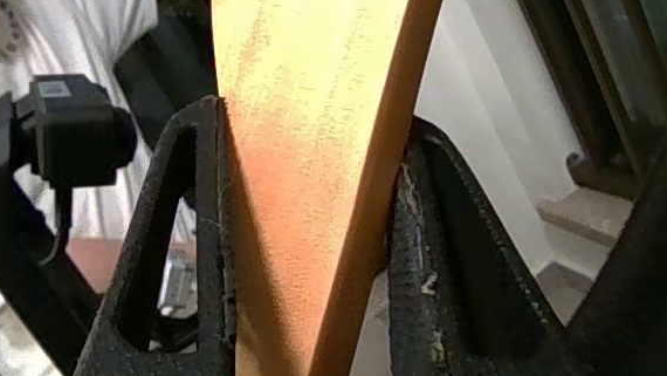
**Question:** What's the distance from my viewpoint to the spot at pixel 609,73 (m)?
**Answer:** 1.434

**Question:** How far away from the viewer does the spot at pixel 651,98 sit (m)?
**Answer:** 1.384

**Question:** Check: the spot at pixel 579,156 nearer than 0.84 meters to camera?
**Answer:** No.

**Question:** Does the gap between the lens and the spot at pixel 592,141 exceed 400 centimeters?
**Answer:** No.

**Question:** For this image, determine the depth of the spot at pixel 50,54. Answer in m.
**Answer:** 1.070

